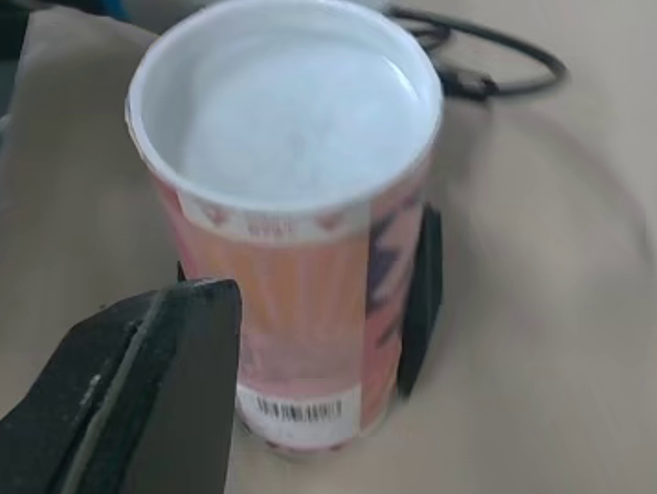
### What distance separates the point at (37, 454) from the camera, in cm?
Somewhere near 6.1 cm.

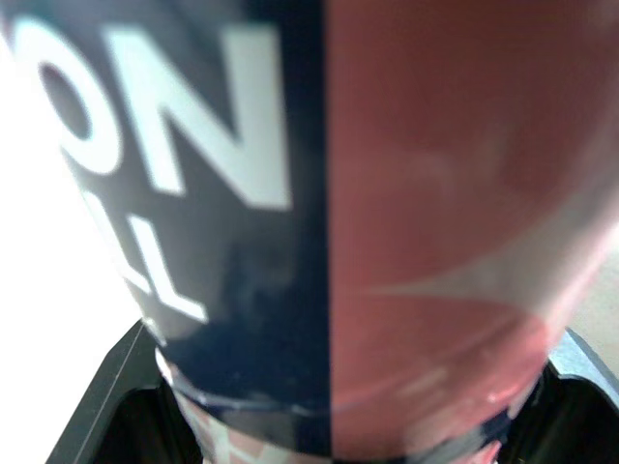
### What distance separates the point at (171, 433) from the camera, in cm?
Somewhere near 6.4 cm.

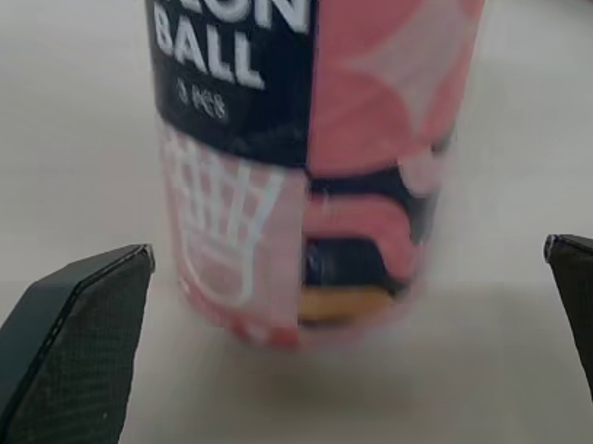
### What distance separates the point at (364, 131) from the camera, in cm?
Somewhere near 9.8 cm.

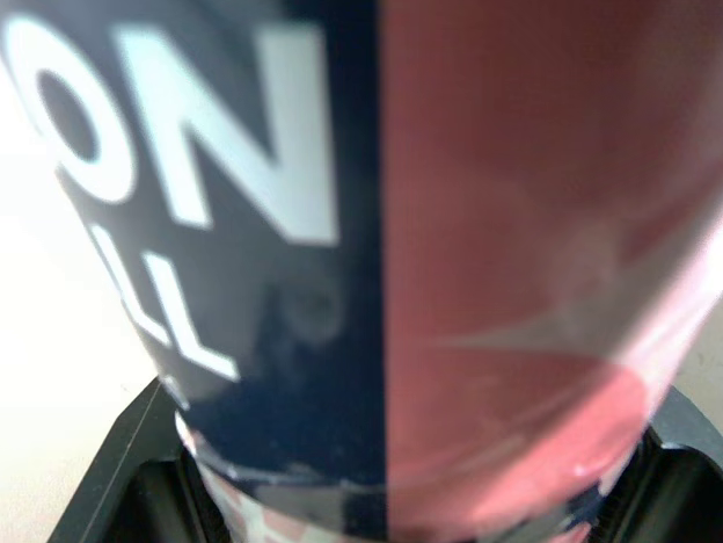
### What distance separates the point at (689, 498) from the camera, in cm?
Somewhere near 6.3 cm.

